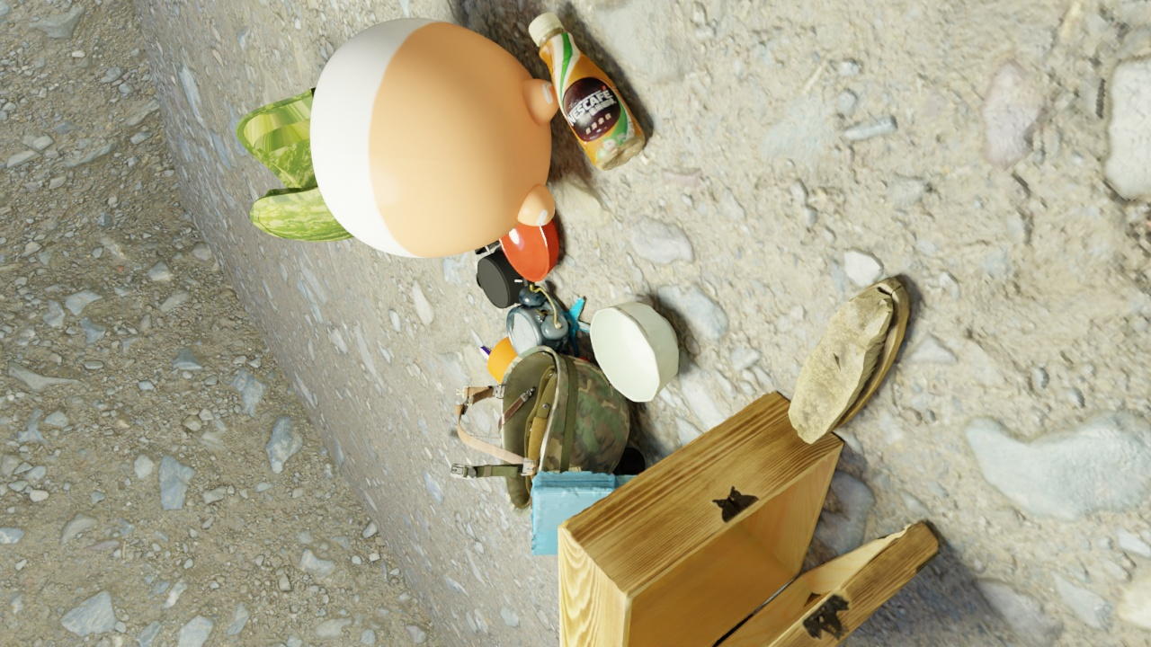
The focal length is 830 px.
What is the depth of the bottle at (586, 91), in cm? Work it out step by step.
Opposite edges: (535, 17), (627, 161)
Real size across the line of sight: about 17.2 cm
Size in the image = sqrt((627 - 535)^2 + (161 - 17)^2) = 171 px
Distance from the camera = focal length * real size / size in the image = 830 * 17.2 / 171 = 83.5 cm
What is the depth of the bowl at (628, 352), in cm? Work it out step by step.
Opposite edges: (635, 302), (635, 402)
Real size across the line of sight: about 11.4 cm
Size in the image = 402 - 302 = 100 px
Distance from the camera = focal length * real size / size in the image = 830 * 11.4 / 100 = 94.6 cm
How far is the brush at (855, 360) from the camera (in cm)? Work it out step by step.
Opposite edges: (899, 280), (802, 440)
Real size across the line of sight: about 16.0 cm
Size in the image = sqrt((899 - 802)^2 + (440 - 280)^2) = 187 px
Distance from the camera = focal length * real size / size in the image = 830 * 16.0 / 187 = 71.0 cm
